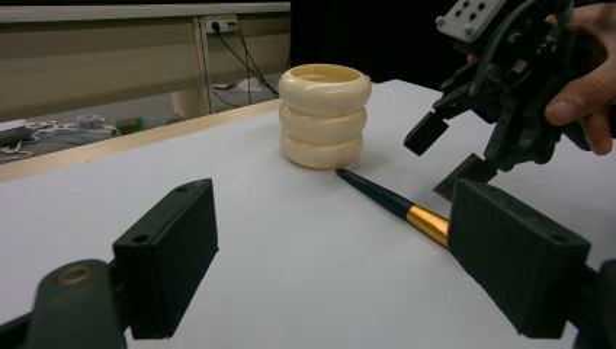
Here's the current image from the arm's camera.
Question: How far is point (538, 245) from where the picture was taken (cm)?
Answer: ~6.7 centimetres

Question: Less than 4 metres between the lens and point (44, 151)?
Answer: Yes

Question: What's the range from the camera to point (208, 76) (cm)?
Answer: ~157.1 centimetres

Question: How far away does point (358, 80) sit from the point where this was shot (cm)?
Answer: ~32.7 centimetres

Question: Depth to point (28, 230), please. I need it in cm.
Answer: ~26.4 centimetres

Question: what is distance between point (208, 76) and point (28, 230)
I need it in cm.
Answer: ~143.5 centimetres

